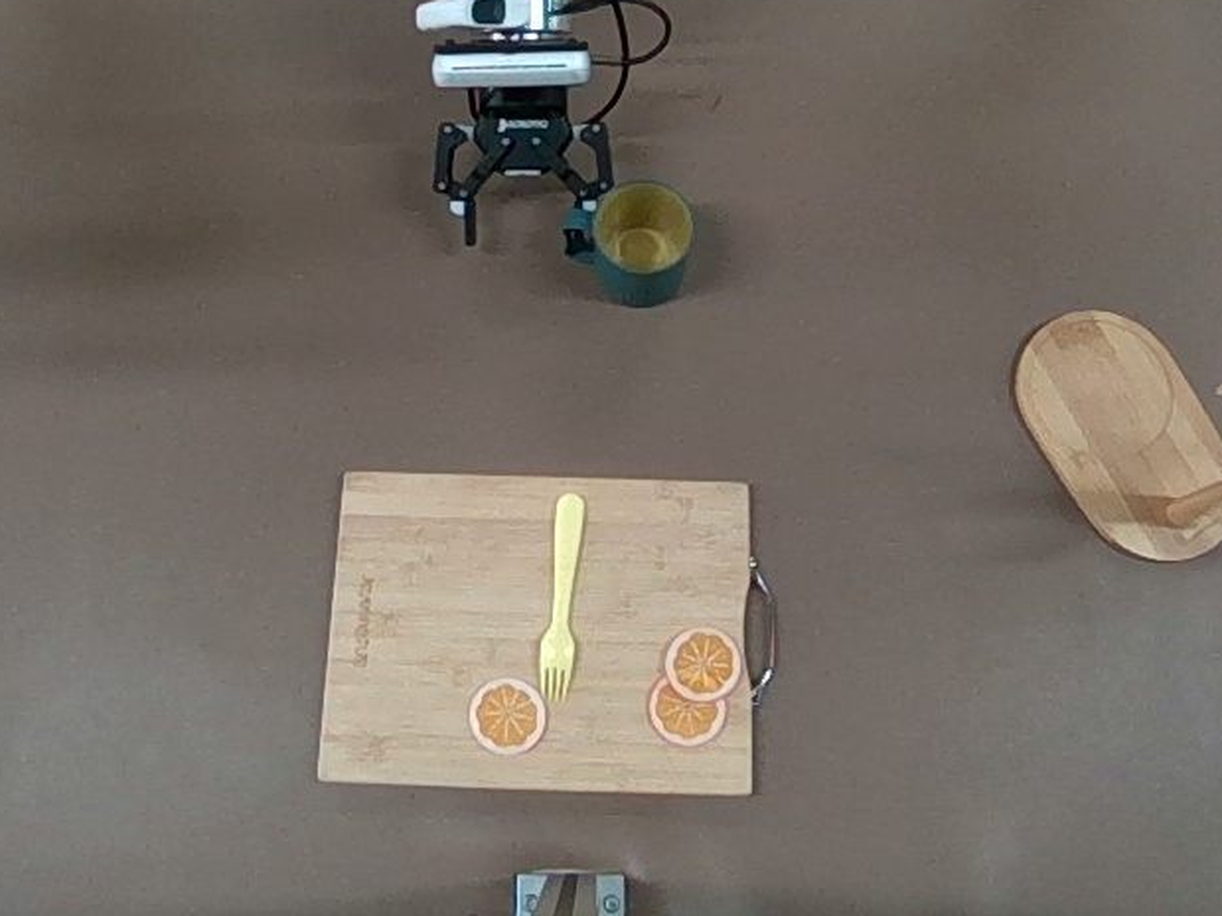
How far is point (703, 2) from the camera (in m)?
1.236
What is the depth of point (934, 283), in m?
1.131
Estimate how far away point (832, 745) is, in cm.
99.6
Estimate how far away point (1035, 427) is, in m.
1.077
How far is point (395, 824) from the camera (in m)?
0.984
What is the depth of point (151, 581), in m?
1.050
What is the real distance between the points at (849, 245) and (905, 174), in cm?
8.6
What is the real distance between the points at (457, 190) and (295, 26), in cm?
27.4
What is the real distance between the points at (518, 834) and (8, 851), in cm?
38.4
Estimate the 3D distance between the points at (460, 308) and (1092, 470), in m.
0.539
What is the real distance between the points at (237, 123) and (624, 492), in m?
0.492
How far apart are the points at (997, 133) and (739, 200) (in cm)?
24.5
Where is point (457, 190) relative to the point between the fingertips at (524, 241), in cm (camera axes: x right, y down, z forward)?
-5.6, -4.3, -0.9
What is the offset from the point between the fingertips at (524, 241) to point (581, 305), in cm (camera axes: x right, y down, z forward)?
4.9, 5.4, 3.1
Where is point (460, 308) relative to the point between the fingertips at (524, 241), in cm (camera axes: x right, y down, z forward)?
-5.6, 5.8, 3.0
